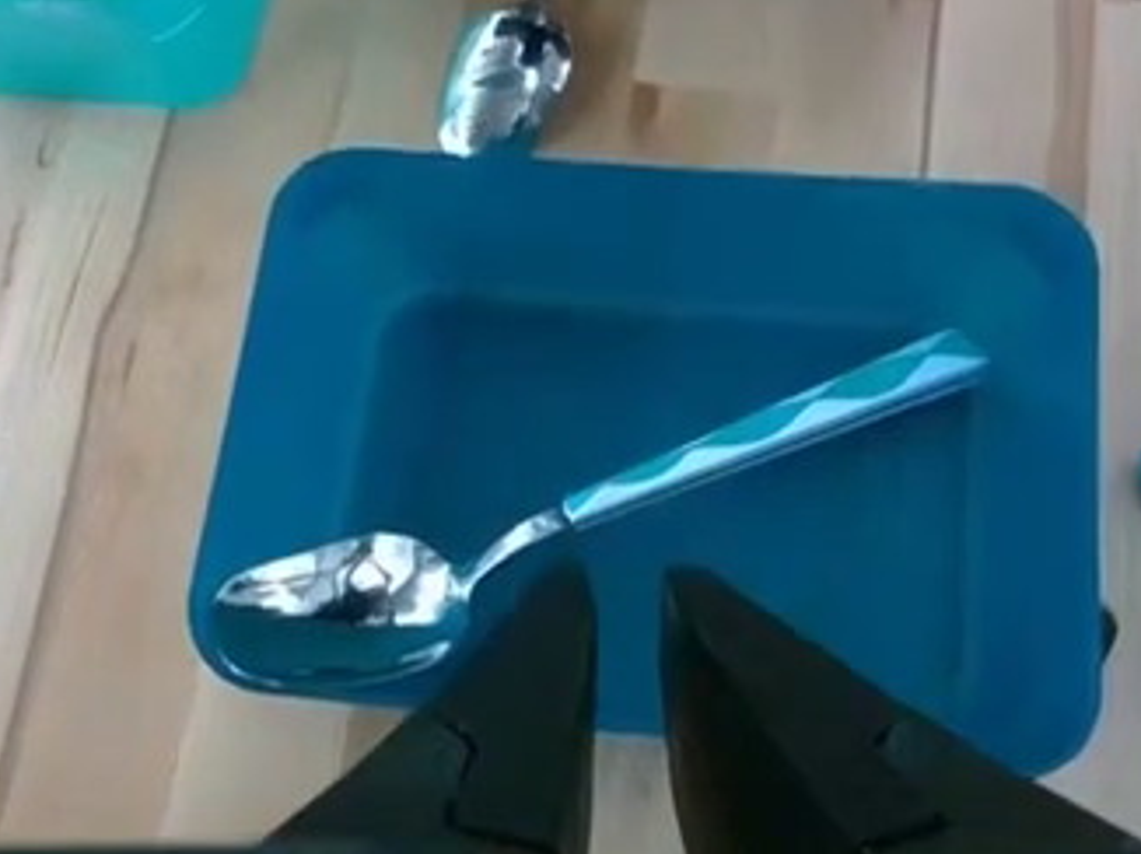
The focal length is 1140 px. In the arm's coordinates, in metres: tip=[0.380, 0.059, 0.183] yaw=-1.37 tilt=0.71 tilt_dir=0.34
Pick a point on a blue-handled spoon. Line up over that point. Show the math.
Blue-handled spoon: pixel (603, 498)
Where the gripper would land: (657, 744)
Gap right in the picture ≈ -0.010 m
Gap up in the picture ≈ 0.052 m
Picture right, in the arm's axes = (cos(yaw), sin(yaw)) = (cos(-1.37), sin(-1.37)) = (0.199, -0.980)
Picture up, in the arm's axes = (-sin(yaw), cos(yaw)) = (0.980, 0.199)
Move = gap right · picture right + gap up · picture up = -0.010 · (0.199, -0.980) + 0.052 · (0.980, 0.199) = (0.049, 0.020) m
New position = tip + move = (0.380, 0.059) + (0.049, 0.020) = (0.429, 0.079) m
Length of the move = √(0.049² + 0.020²) = 0.053 m
Lined up to begin with (within 0.02 m)? 0.053 ≥ 0.02, so no
